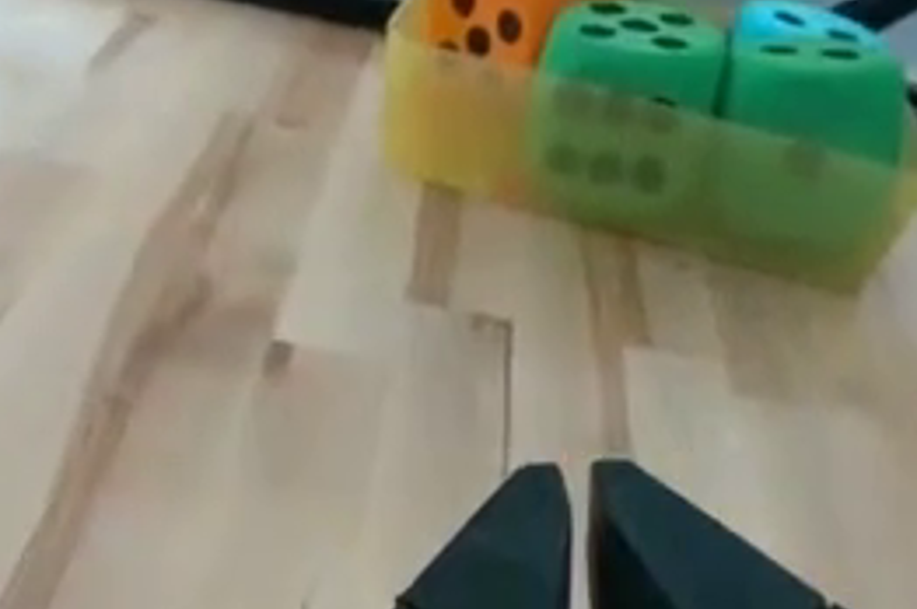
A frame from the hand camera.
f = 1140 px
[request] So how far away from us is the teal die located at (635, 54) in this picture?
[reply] 48.9 cm
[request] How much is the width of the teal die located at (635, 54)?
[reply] 7.7 cm
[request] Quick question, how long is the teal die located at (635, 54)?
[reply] 10.8 cm
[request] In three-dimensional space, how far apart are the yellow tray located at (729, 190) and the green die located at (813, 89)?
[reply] 5.6 cm
